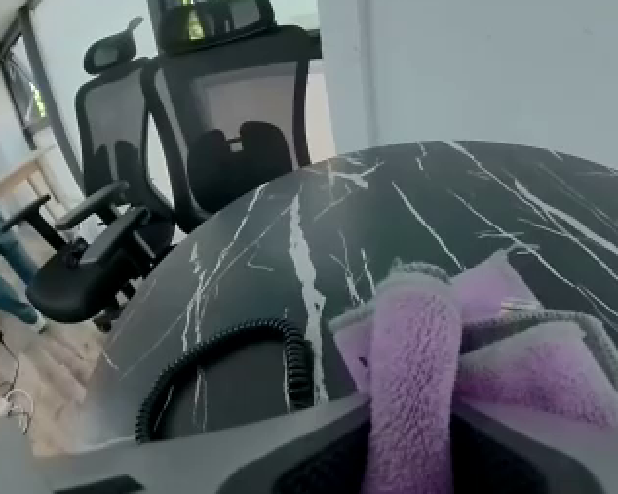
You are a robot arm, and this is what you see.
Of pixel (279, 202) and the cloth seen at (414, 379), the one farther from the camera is pixel (279, 202).
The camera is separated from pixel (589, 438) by four centimetres.
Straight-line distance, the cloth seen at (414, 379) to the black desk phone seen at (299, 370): fourteen centimetres.
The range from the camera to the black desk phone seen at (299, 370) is twenty-one centimetres.
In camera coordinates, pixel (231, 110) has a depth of eighty-eight centimetres.
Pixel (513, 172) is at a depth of thirty-seven centimetres.
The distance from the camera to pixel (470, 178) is thirty-eight centimetres.
